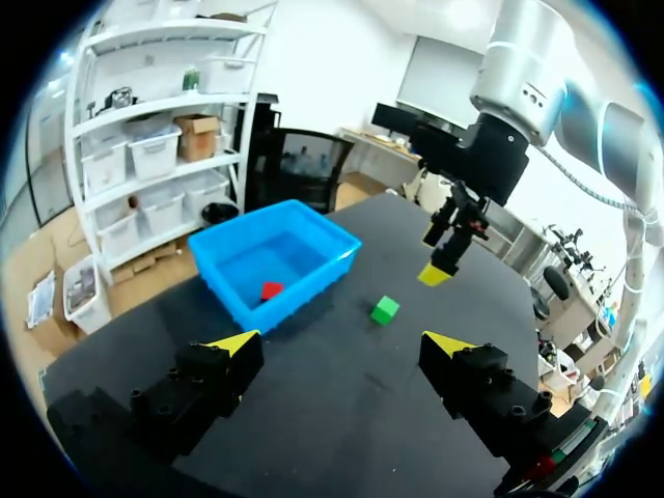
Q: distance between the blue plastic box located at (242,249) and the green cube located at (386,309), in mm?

265 mm

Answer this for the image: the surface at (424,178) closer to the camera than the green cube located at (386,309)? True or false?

False

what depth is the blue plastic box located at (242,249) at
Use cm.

36.2 cm

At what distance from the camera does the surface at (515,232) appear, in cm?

222.9 cm

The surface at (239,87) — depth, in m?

0.901 m

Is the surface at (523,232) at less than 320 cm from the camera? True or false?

True

